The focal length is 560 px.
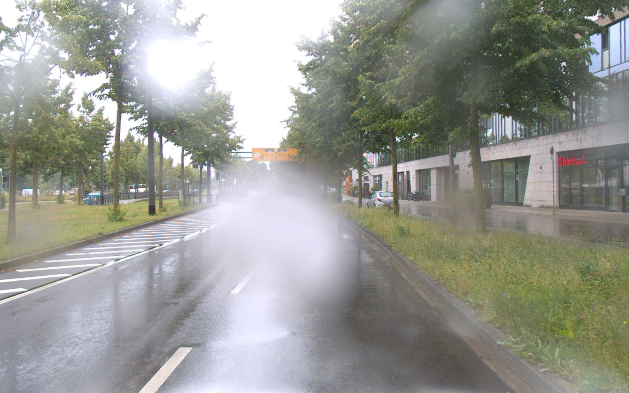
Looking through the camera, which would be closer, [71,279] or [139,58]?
[71,279]

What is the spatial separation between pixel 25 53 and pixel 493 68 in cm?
1256

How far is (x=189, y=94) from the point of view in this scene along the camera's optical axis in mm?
32051

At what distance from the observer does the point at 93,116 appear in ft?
175

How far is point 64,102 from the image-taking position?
4210 cm

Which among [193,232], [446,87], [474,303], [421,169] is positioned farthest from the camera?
[421,169]

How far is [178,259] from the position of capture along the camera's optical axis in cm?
5038

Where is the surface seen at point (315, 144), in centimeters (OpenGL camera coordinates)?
(12, 456, -5225)

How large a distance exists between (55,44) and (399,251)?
9721 mm

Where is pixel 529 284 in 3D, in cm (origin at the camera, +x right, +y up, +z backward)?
(277, -109, -726)

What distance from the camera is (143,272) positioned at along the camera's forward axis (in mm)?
10886

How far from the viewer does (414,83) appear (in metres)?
15.7

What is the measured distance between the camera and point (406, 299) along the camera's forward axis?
8172 mm

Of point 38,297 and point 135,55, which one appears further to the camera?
point 135,55

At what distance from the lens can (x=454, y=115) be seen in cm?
1670

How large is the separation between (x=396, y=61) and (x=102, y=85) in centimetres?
1194

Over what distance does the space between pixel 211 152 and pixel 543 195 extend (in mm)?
28781

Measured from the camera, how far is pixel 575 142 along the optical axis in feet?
112

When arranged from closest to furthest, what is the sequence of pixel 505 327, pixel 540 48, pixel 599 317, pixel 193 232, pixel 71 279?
pixel 599 317 < pixel 505 327 < pixel 71 279 < pixel 540 48 < pixel 193 232

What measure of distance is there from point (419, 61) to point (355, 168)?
64.6 feet

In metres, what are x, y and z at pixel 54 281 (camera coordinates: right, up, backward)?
(-4.46, -1.40, -9.75)

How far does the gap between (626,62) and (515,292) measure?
28.2 meters

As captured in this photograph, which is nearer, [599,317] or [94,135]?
[599,317]
